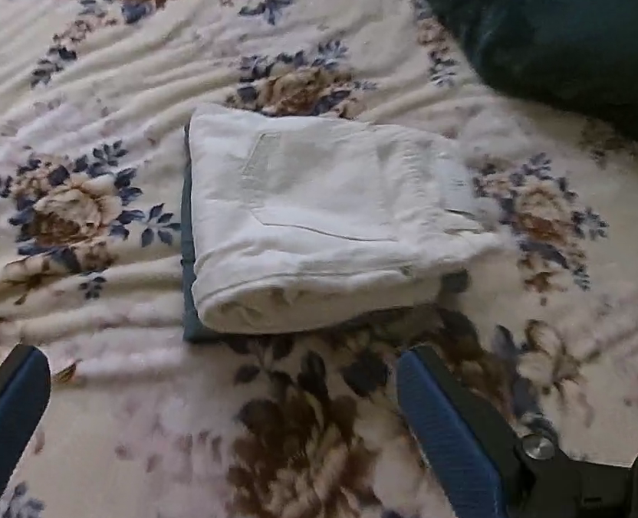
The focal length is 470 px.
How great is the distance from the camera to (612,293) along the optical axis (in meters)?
0.541

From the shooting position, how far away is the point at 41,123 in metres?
0.487

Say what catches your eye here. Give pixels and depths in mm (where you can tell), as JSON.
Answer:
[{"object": "floral blanket", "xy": [64, 64], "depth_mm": 535}, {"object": "white pants", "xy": [323, 218], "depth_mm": 418}, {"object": "folded grey-blue garment", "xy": [187, 248]}]

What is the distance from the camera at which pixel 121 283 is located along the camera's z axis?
16.87 inches

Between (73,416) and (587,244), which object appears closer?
(73,416)

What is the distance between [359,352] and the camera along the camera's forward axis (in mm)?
453

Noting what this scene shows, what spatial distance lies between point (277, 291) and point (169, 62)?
0.380m

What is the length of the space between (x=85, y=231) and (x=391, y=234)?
1.001 feet

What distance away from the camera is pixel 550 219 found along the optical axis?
0.572 metres

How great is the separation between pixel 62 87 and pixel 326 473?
55.2 cm

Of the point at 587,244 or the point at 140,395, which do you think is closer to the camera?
the point at 140,395

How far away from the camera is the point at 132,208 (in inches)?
18.37

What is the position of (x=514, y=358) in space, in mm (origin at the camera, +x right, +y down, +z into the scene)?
(218, 110, 481)

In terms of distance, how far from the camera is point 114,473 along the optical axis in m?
0.356

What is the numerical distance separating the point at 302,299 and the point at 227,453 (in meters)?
0.153

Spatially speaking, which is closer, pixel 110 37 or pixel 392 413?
pixel 392 413

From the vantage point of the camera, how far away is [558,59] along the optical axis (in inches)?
22.72

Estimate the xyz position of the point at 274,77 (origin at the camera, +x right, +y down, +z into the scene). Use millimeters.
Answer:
(-52, -238, 585)
